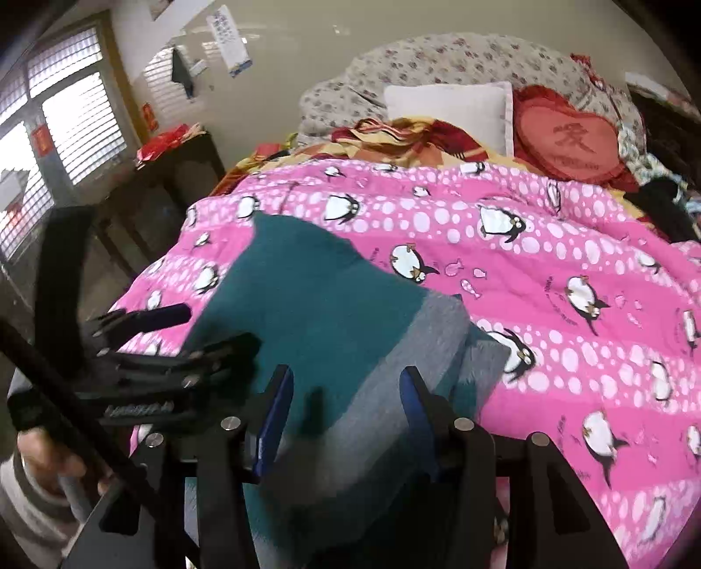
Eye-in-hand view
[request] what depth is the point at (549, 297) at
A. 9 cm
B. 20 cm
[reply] B.
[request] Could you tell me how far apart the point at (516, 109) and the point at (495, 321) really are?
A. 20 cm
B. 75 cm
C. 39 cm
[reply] B.
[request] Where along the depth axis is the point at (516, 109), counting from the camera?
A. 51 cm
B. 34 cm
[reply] A.
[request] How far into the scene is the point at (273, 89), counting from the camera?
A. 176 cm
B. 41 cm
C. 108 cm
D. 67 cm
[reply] C.
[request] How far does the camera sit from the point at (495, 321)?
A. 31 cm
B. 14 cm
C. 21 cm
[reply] C.
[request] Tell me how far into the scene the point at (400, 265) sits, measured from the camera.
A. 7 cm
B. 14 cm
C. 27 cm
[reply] C.
